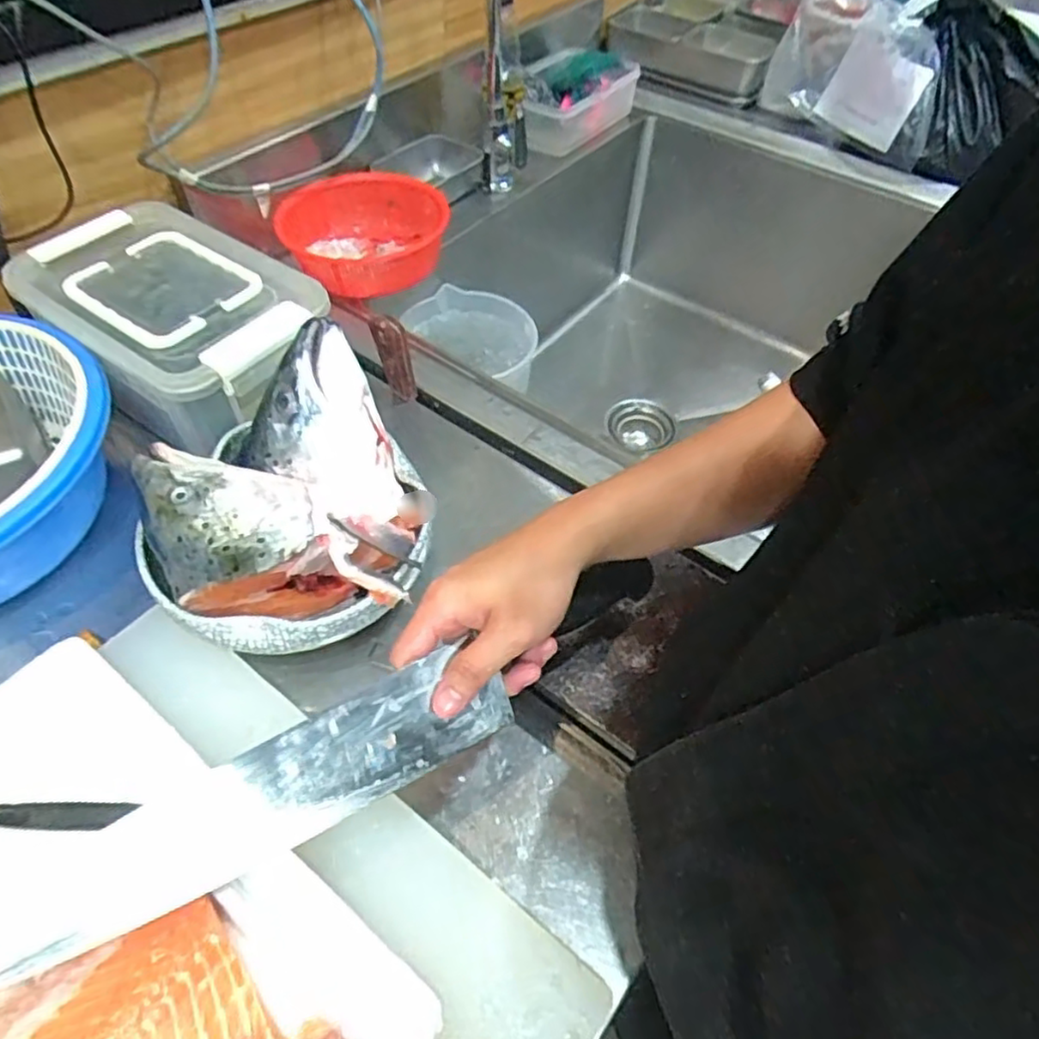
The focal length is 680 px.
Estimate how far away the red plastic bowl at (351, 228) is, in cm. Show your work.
Endpoints: (272, 225), (448, 225)
Physical span ≈ 20.6 cm
Apparent span = 448 − 272 = 176 px
Distance = focal length × physical span / apparent span = 680 × 20.6 / 176 = 79.6 cm
